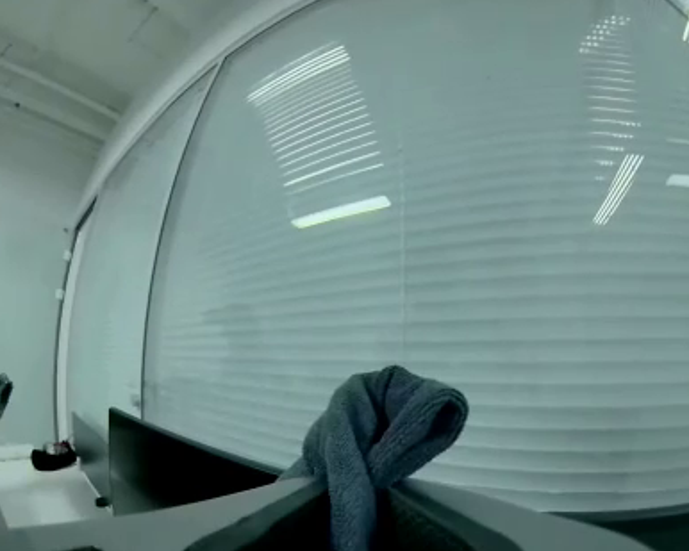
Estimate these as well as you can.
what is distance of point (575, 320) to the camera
It's roughly 22.2 cm from the lens.
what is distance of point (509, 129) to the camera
It's roughly 32.3 cm from the lens.
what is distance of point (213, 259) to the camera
It's roughly 53.6 cm from the lens.
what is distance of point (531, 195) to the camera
It's roughly 28.5 cm from the lens.
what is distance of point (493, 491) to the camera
It's roughly 19.8 cm from the lens.
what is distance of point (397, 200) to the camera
It's roughly 36.7 cm from the lens.
